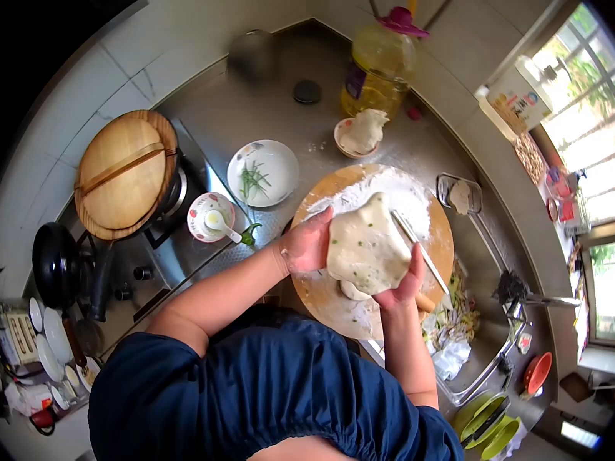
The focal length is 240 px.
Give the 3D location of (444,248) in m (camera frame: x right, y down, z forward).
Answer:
(0.330, 0.043, 0.503)

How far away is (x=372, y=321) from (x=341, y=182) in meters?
0.313

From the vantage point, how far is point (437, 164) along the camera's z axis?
59.5 centimetres

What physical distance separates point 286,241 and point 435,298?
0.389 metres

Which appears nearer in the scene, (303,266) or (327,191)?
(303,266)

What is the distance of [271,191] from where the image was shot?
562 millimetres

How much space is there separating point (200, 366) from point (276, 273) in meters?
0.208

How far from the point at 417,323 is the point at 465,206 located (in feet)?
1.362

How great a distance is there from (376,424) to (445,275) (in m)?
0.421

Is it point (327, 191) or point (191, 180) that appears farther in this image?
point (191, 180)

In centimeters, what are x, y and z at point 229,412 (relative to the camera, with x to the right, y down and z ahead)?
(-6.2, 15.0, 14.5)

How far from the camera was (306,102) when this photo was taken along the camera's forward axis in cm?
61.9

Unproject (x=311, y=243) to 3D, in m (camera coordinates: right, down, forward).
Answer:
(0.006, 0.021, 0.366)

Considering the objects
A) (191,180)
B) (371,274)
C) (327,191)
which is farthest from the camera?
(191,180)

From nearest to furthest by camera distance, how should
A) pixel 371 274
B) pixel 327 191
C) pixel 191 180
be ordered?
pixel 371 274 → pixel 327 191 → pixel 191 180

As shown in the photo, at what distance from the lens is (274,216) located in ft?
1.916

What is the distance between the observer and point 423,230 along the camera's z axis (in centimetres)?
50.8

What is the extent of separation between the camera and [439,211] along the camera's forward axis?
517 millimetres

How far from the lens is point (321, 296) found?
0.479 m

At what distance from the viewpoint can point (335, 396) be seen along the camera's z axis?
207 millimetres

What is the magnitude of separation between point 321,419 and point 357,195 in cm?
44.0

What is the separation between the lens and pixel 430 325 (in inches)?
28.11
